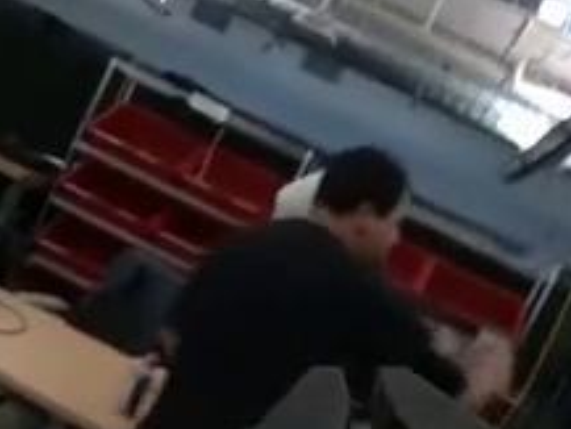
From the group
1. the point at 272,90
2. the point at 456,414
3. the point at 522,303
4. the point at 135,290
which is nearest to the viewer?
the point at 456,414

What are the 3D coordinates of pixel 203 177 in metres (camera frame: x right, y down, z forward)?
(-0.420, -0.184, 4.423)

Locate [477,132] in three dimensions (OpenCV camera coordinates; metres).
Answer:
(1.055, -0.442, 4.711)

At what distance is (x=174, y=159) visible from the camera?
4457 mm

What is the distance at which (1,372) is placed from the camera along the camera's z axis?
2096 mm

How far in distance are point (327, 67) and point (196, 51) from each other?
0.73m

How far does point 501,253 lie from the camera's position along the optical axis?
453.4 cm

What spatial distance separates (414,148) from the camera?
4.69 metres

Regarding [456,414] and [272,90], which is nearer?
[456,414]

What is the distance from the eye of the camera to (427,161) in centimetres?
467.9

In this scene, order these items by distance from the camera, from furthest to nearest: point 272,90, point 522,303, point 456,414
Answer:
point 272,90
point 522,303
point 456,414

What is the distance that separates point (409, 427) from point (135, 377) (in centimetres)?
253.7

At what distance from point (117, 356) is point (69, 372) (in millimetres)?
354

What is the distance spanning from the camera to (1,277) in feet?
9.84

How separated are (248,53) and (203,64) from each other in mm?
252

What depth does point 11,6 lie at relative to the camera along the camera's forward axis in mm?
4660

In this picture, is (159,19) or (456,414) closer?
(456,414)

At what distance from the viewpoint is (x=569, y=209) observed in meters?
4.66

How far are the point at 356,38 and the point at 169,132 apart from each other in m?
1.12

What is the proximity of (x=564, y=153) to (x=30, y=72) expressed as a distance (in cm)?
283.8

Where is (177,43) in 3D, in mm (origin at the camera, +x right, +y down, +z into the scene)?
(-592, -932, 4752)

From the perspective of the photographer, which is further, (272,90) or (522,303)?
(272,90)

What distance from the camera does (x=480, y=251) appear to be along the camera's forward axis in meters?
4.51
